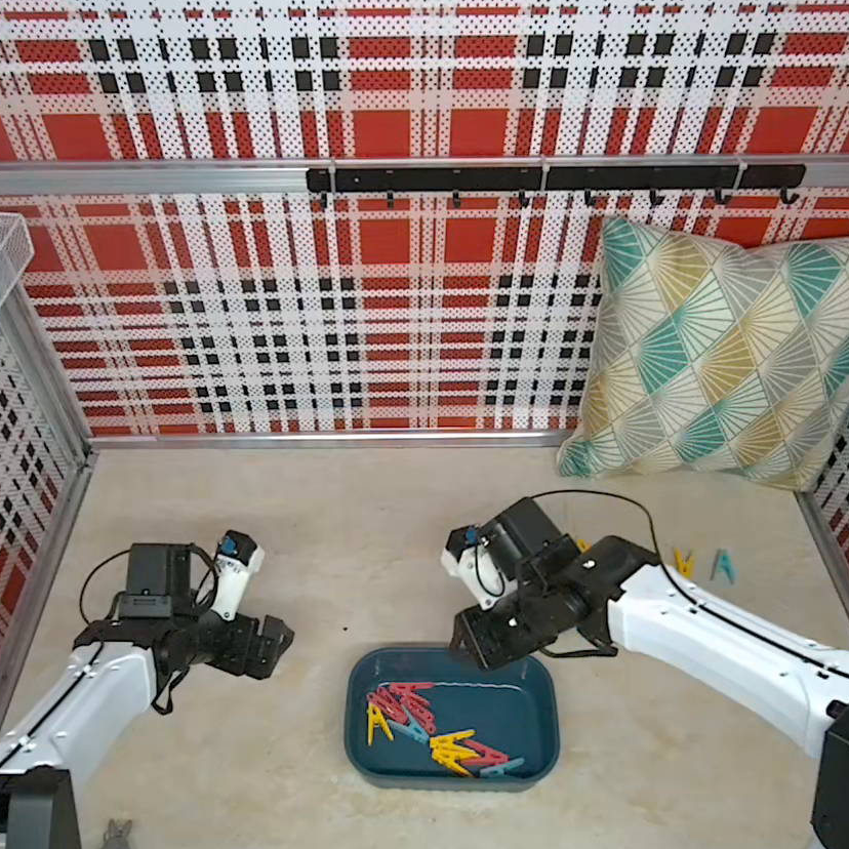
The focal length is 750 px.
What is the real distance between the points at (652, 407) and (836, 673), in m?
0.603
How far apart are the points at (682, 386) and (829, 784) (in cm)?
63.2
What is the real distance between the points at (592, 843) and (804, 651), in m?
0.445
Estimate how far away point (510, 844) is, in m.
0.843
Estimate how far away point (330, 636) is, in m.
1.013
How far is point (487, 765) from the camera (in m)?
0.886
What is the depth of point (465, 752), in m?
0.898
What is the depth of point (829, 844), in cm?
50.2
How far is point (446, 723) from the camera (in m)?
0.920
